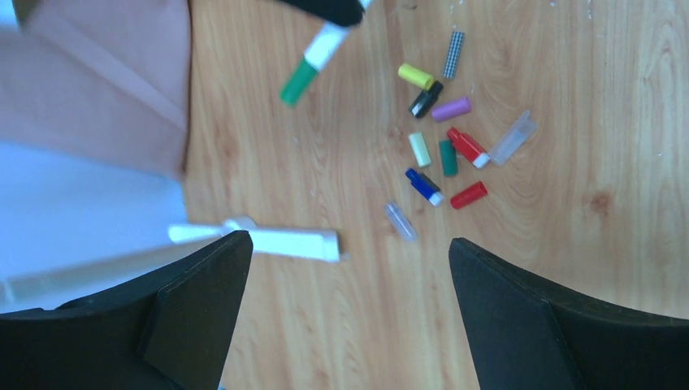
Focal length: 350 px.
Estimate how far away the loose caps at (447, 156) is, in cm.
29.2
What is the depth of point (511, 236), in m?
0.287
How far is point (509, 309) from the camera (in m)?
0.093
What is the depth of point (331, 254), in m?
0.377
